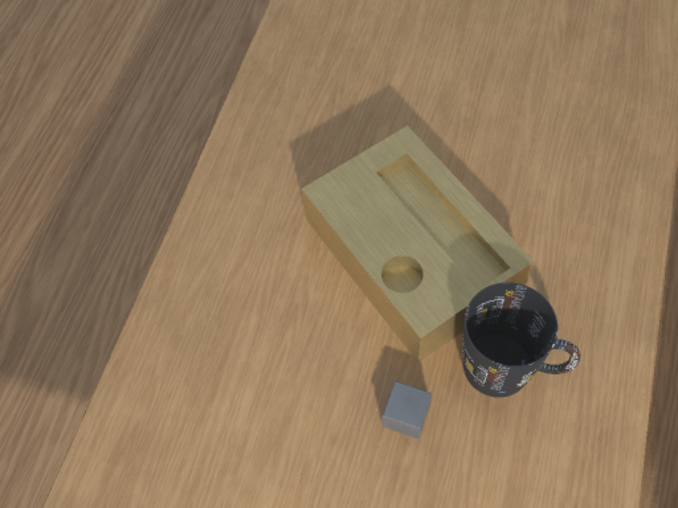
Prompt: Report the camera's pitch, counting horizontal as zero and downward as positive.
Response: 62°

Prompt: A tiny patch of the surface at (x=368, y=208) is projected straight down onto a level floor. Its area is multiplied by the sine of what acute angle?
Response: 90°

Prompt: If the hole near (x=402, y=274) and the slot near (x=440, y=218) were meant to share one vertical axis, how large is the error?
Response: 79mm

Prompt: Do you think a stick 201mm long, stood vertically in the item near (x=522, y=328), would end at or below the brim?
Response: No

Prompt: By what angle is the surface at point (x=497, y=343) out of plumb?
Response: 90°

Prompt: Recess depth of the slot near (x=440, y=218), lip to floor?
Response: 15mm

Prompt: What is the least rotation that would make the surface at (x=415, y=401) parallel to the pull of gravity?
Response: 90°

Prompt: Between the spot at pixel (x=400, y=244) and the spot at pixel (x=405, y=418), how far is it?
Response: 183mm

